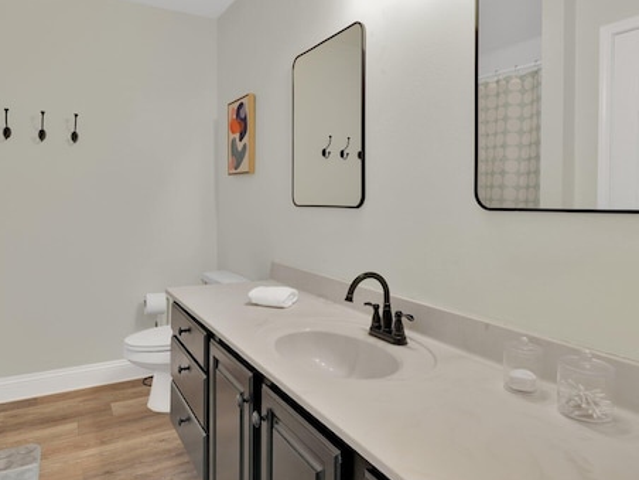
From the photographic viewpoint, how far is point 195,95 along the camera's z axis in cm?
293

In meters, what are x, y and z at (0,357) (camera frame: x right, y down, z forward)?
(-1.88, 0.68, 2.53)

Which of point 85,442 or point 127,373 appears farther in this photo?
point 127,373

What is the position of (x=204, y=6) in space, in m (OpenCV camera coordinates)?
(-0.77, -1.57, 2.73)

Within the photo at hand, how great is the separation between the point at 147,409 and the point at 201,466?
103cm

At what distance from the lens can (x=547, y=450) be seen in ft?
2.56

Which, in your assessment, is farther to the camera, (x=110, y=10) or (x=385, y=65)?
(x=110, y=10)

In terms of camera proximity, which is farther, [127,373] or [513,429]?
[127,373]

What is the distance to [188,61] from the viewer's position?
2881 millimetres

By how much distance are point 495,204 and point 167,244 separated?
7.67 feet

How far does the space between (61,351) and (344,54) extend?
245 cm

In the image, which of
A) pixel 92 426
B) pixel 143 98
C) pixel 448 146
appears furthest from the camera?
pixel 143 98

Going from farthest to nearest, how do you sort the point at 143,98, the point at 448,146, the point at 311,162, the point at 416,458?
1. the point at 143,98
2. the point at 311,162
3. the point at 448,146
4. the point at 416,458

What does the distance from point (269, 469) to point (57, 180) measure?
2250mm

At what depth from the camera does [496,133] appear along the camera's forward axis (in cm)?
115

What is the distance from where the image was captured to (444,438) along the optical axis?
803 mm

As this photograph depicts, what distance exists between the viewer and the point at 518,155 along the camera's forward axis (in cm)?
111

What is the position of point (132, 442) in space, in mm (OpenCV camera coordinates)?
(-934, 994, 2201)

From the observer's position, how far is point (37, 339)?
2.62 metres

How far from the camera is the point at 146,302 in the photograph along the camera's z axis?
2845 mm

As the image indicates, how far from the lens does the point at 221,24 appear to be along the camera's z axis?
2888 millimetres

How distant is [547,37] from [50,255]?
2.77 metres

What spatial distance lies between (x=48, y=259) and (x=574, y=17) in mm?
2838
